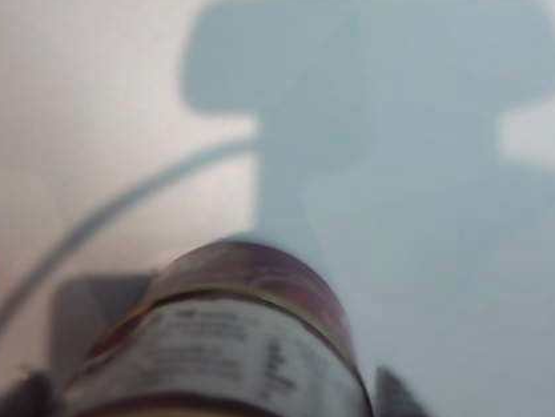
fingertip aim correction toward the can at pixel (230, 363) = Right by 0.4 cm and up by 1.6 cm.
